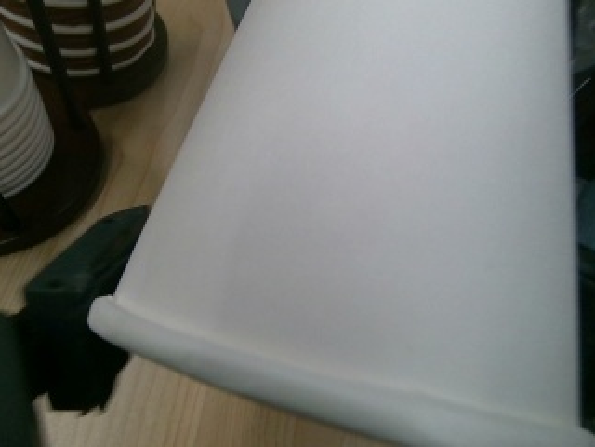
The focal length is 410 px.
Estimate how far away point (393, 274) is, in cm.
6.0
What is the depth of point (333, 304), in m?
0.061
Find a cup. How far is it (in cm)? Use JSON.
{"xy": [380, 207], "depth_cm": 6.4}
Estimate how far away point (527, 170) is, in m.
0.066
